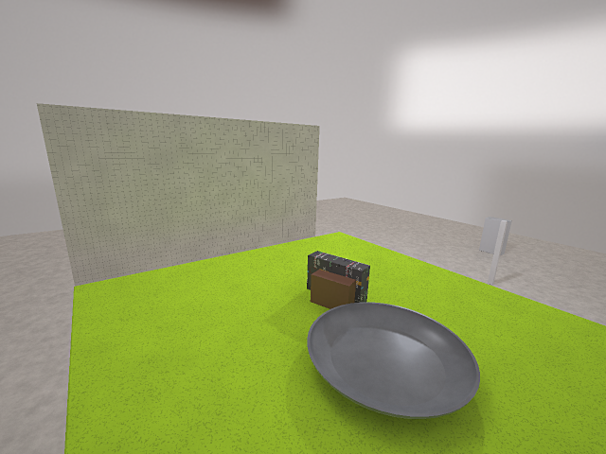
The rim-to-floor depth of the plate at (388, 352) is 25 millimeters.
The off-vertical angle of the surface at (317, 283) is 0 degrees.
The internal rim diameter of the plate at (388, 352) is 230 millimeters.
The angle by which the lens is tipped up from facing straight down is 74 degrees.
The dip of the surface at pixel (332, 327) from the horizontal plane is 29 degrees.
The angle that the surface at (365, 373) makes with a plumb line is 90 degrees.
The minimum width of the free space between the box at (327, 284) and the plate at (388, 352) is 7 millimeters.
